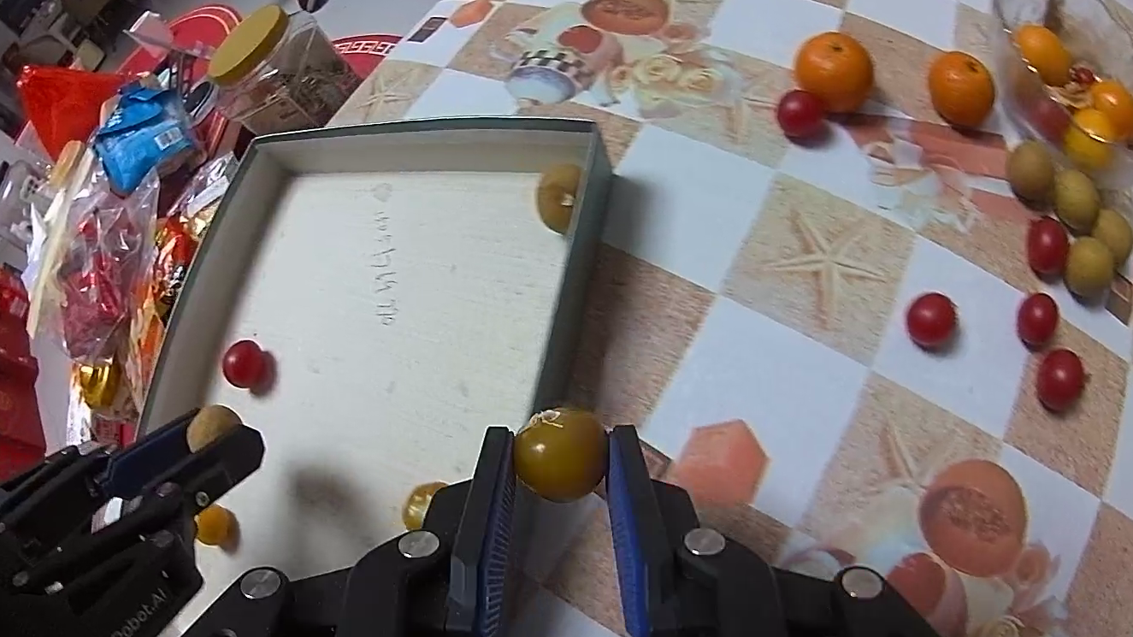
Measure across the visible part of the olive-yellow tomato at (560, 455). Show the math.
Real span ≈ 2.1 cm
Endpoints: (560, 408), (560, 502)
Apparent span = 502 - 408 = 94 px
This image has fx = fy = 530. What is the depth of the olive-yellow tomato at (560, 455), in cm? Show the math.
Depth = focal length * real span / apparent span = 530 * 2.1 / 94 = 11.8 cm
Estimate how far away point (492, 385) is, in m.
0.201
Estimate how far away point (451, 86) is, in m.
0.276
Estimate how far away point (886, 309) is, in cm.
17.2
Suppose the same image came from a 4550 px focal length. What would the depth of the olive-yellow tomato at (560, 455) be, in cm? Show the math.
Depth = focal length * real span / apparent span = 4550 * 2.1 / 94 = 101.6 cm
